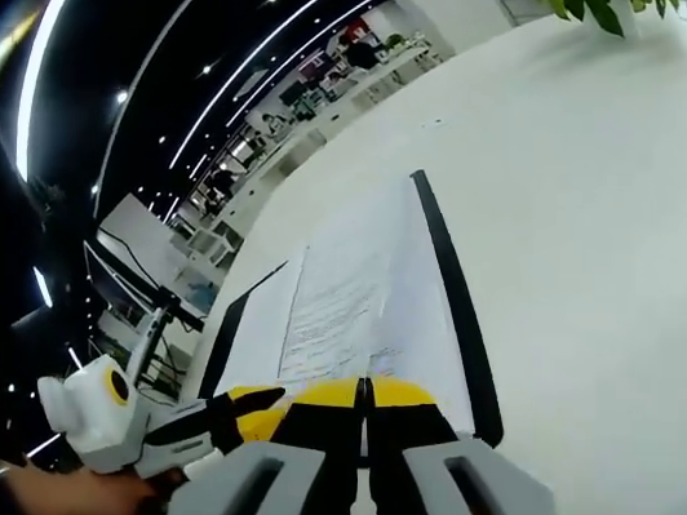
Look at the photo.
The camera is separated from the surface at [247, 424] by 6.1 in.
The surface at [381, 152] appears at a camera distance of 19.4 in.
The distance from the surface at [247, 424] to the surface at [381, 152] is 19.0 in.
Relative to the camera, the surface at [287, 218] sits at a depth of 26.2 in.
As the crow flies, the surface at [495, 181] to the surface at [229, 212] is 119.4 in.
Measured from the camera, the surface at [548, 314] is 4.9 in away.
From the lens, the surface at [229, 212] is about 112.6 in away.
